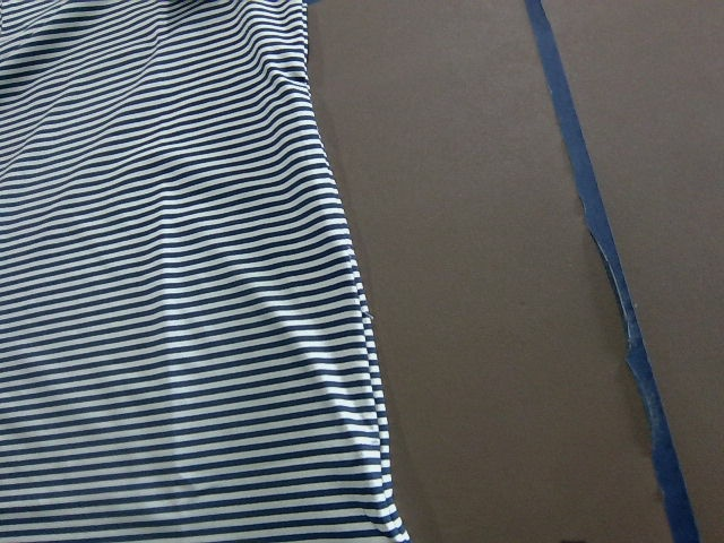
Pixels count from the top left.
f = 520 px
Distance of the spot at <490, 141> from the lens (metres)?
0.28
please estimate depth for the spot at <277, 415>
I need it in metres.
0.27
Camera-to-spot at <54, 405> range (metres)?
0.30
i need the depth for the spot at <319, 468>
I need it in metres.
0.25
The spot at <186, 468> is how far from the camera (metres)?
0.27
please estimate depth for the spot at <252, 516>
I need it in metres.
0.26
